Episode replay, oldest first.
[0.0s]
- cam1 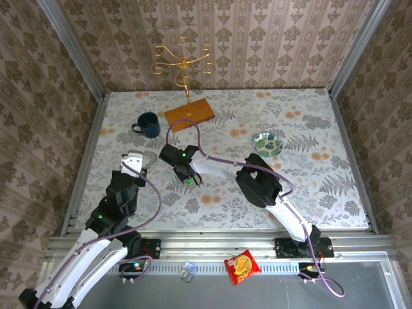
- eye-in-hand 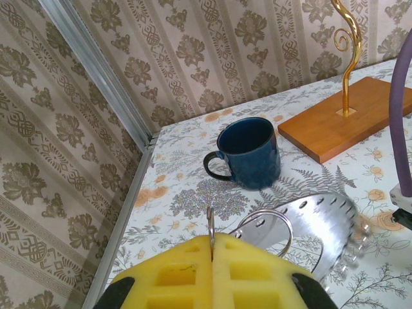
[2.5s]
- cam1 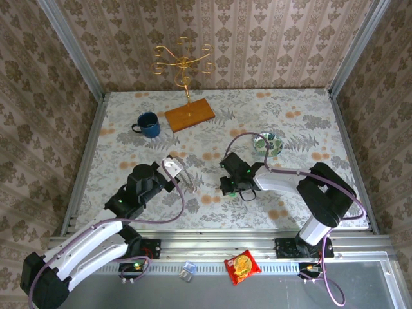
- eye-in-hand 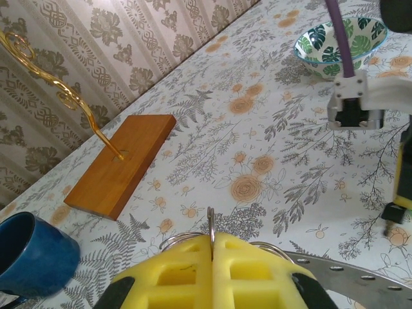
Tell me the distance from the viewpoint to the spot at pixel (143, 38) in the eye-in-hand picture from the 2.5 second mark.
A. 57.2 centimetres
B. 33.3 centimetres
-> A. 57.2 centimetres
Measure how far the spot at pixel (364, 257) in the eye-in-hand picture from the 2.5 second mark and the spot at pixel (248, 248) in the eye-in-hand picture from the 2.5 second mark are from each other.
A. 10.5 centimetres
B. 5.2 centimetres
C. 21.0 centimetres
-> C. 21.0 centimetres
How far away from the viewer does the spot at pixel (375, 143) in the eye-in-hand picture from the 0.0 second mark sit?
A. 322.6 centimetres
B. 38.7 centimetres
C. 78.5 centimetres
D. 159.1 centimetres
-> B. 38.7 centimetres
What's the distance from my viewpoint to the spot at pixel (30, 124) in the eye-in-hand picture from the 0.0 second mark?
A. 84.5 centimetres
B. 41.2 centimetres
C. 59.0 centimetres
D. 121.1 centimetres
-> B. 41.2 centimetres
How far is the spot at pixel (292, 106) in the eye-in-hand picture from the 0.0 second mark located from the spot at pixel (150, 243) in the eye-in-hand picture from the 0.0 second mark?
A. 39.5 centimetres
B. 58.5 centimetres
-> A. 39.5 centimetres
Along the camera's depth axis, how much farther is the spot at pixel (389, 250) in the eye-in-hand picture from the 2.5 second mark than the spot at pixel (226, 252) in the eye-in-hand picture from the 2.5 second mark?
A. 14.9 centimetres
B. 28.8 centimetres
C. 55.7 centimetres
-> A. 14.9 centimetres
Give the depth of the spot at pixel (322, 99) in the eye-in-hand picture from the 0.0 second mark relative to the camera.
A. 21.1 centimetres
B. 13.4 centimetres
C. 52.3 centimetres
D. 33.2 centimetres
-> C. 52.3 centimetres
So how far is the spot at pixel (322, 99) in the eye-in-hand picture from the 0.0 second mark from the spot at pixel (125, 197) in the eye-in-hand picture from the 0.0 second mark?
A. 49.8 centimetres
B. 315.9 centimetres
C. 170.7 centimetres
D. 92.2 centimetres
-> A. 49.8 centimetres
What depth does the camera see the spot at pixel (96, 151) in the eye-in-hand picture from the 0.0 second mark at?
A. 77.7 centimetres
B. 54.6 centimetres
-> B. 54.6 centimetres
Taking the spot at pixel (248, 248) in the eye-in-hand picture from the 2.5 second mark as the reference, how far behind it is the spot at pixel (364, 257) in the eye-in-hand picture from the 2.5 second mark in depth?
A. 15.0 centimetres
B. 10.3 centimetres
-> A. 15.0 centimetres
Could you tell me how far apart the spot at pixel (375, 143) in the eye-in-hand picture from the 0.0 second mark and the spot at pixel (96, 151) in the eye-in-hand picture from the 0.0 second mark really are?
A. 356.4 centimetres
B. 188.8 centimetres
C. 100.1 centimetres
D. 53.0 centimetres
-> D. 53.0 centimetres
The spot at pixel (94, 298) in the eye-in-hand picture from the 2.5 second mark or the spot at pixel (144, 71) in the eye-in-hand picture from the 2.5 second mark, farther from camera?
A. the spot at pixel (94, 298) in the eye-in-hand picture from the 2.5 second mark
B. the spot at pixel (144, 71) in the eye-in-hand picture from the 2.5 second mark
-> B. the spot at pixel (144, 71) in the eye-in-hand picture from the 2.5 second mark
